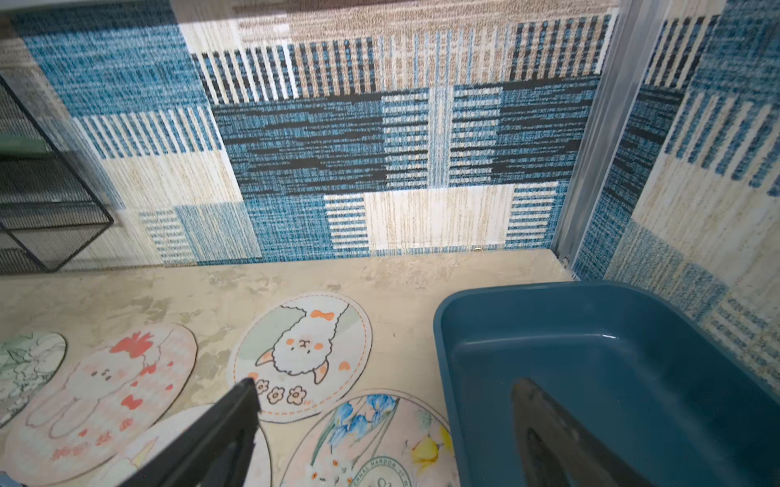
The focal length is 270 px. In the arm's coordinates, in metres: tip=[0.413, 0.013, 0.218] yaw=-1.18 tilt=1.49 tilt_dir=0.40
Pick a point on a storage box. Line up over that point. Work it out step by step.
Storage box: at (612, 362)
Spot straight below the gripper: below the picture
Error right in the picture ≈ 0.242 m
Error up in the picture ≈ 0.147 m
Picture right, in the arm's axes = (cos(yaw), sin(yaw)) = (cos(-1.18), sin(-1.18)) = (0.381, -0.925)
Picture up, in the arm's axes = (-sin(yaw), cos(yaw)) = (0.925, 0.381)
Move = error right · picture right + error up · picture up = 0.242 · (0.381, -0.925) + 0.147 · (0.925, 0.381) = (0.228, -0.168) m
New position = tip + move = (0.413, 0.013) + (0.228, -0.168) = (0.641, -0.155) m
Length of the move = √(0.228² + (-0.168)²) = 0.283 m
Lined up already (within 0.02 m)? 0.283 ≥ 0.02, so no
